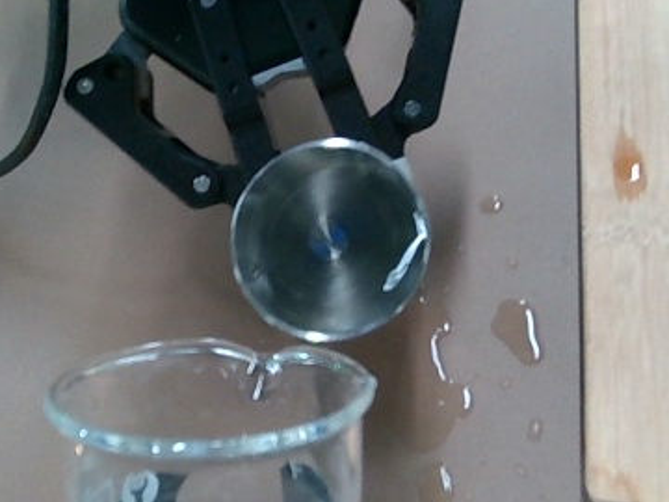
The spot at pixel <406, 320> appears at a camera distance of 296 mm.
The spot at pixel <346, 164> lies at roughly 170 mm from the camera.
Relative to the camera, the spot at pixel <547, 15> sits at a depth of 333 mm.
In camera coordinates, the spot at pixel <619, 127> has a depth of 280 mm.
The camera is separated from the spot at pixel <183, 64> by 204 mm.
